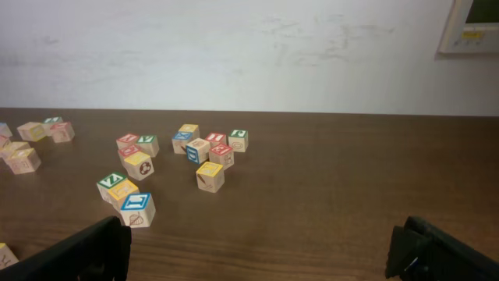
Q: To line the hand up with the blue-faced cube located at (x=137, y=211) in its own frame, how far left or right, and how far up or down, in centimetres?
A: left 13.3, down 13.3
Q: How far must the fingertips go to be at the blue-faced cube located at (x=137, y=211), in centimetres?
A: 25.2
